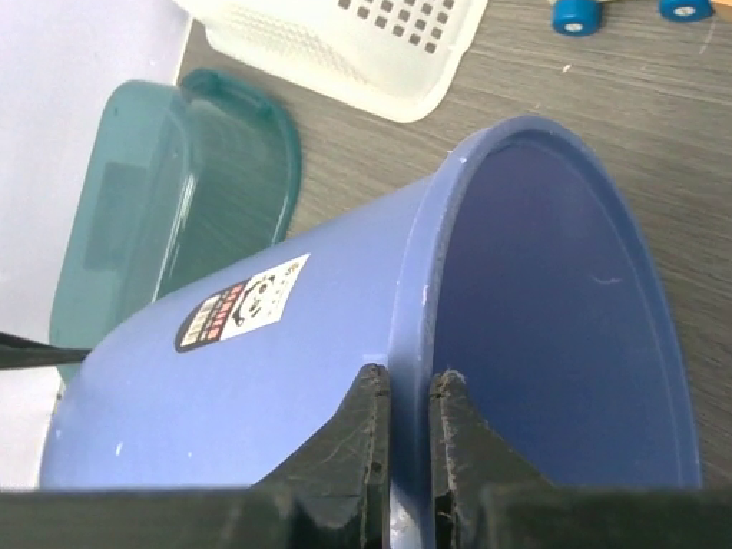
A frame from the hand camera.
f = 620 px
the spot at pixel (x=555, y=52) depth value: 15.0 in
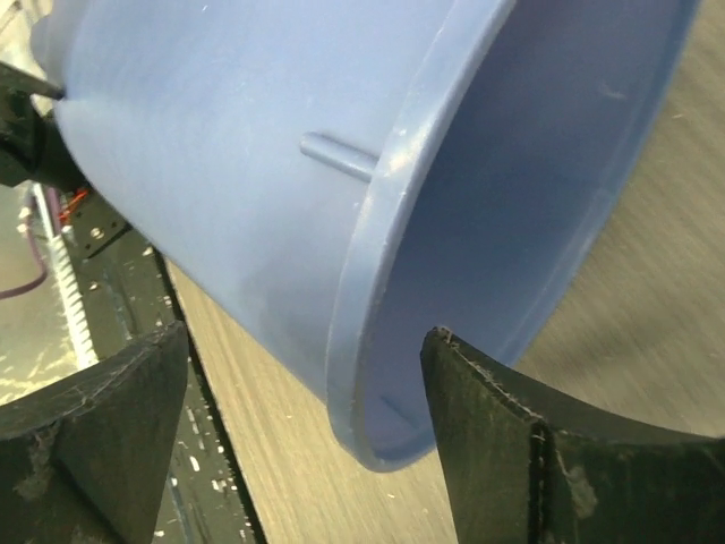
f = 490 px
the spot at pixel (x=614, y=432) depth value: 2.9 in
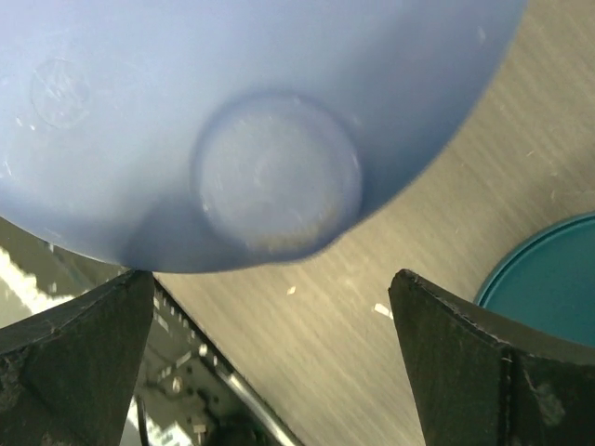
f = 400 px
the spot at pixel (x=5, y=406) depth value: 2.5 in
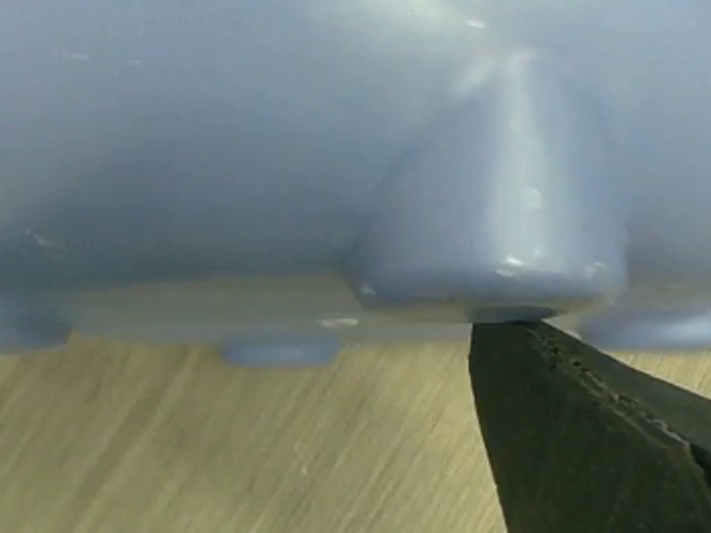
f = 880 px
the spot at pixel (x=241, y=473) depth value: 12.5 in
